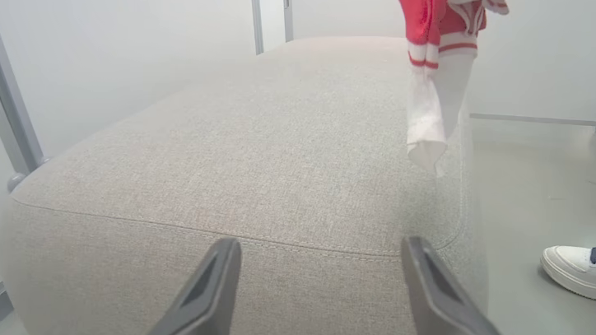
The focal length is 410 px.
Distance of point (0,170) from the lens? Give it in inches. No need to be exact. 29 in
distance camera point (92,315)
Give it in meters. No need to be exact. 0.44 m
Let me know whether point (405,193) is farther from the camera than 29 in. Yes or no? no
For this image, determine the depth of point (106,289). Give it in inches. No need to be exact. 17 in
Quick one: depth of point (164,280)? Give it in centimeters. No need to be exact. 39 cm
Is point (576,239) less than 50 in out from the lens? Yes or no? yes
